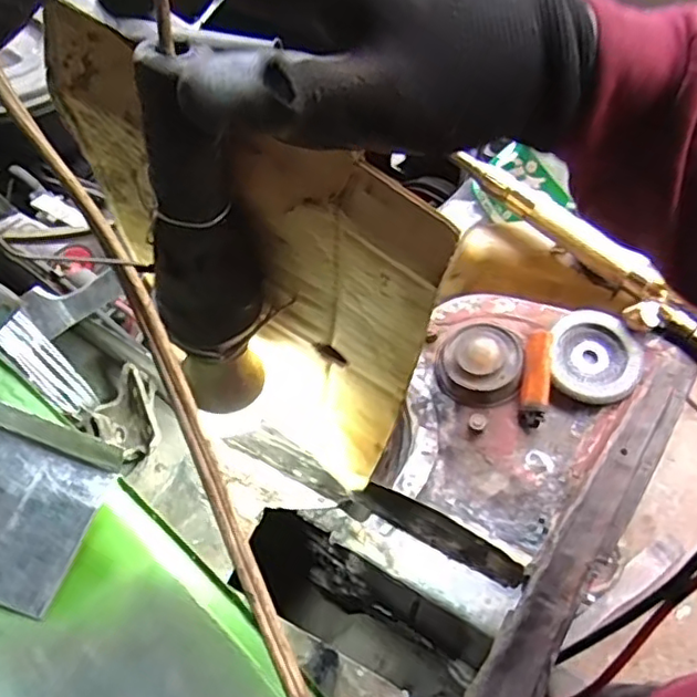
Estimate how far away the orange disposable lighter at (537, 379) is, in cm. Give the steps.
Edge pixels: (542, 329), (529, 429)
Actual size: about 8.5 cm
Size in pixels = sqrt((542 - 529)^2 + (429 - 329)^2) = 101 px
Focal length: about 660 px
Depth = focal length * actual size / size in pixels = 660 * 8.5 / 101 = 55.5 cm
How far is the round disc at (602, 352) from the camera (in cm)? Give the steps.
Edge pixels: (596, 311), (596, 405)
Actual size: about 7.9 cm
Size in pixels = 405 - 311 = 94 px
Depth = focal length * actual size / size in pixels = 660 * 7.9 / 94 = 55.5 cm
